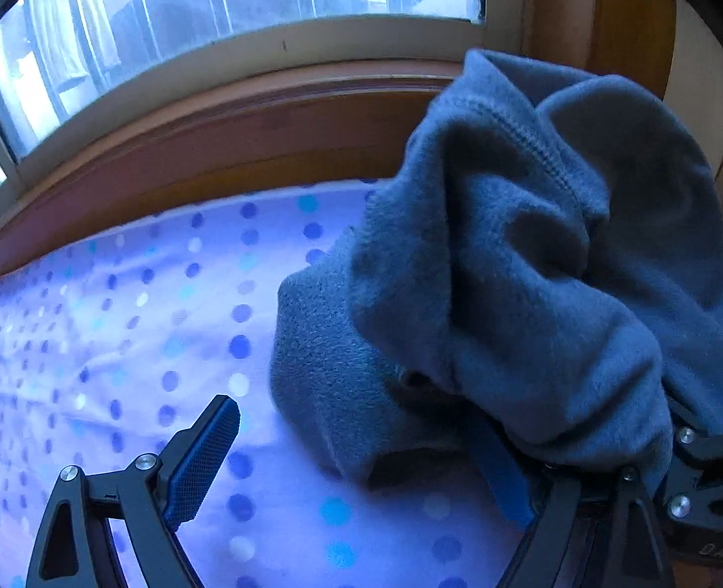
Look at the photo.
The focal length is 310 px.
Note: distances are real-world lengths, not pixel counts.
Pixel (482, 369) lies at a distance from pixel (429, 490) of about eighty millimetres.
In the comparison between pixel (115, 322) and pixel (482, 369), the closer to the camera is pixel (482, 369).
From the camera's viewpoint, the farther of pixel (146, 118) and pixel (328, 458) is pixel (146, 118).
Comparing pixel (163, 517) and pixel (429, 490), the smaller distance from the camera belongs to pixel (163, 517).
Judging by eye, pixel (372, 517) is one hundred three millimetres from the camera.
